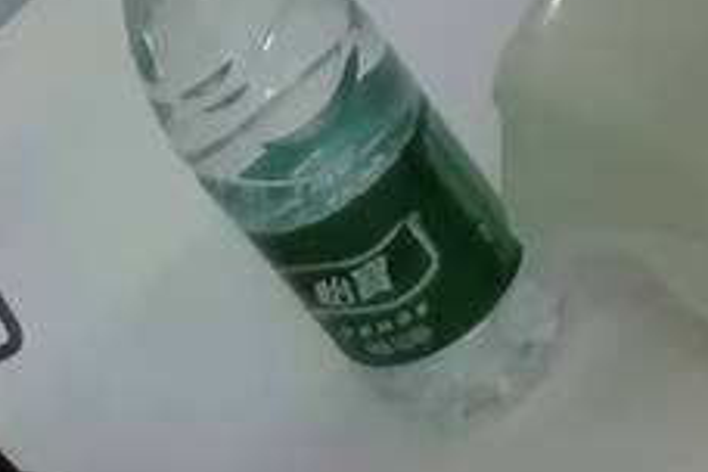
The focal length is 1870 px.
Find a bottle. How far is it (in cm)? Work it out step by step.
Location: (324, 150)
Edge pixels: (211, 199), (398, 55)
Apparent span = sqrt((398 - 211)**2 + (199 - 55)**2) = 236 px
Actual span ~ 5.9 cm
Depth = focal length * actual span / apparent span = 1870 * 5.9 / 236 = 46.8 cm
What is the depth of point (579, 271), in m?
0.519
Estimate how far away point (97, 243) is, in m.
0.694
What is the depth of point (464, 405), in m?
0.496
